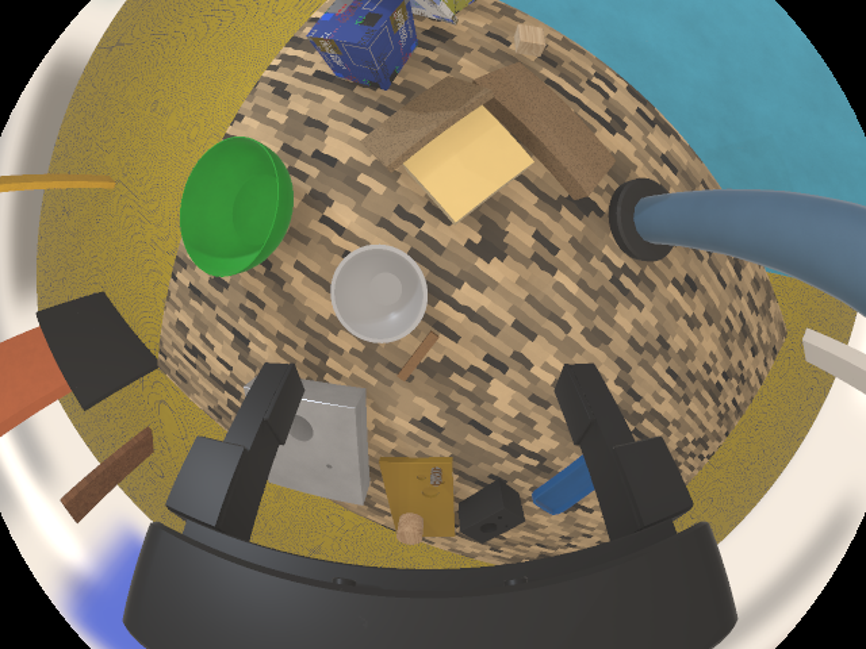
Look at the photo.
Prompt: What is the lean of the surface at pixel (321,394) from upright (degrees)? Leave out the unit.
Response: 0

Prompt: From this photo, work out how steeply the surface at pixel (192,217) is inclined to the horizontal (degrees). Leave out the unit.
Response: 82

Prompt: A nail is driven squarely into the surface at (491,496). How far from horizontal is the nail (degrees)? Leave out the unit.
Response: 0

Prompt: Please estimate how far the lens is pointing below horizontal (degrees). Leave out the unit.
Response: 74

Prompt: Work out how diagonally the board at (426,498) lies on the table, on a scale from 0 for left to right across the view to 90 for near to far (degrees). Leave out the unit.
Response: 86

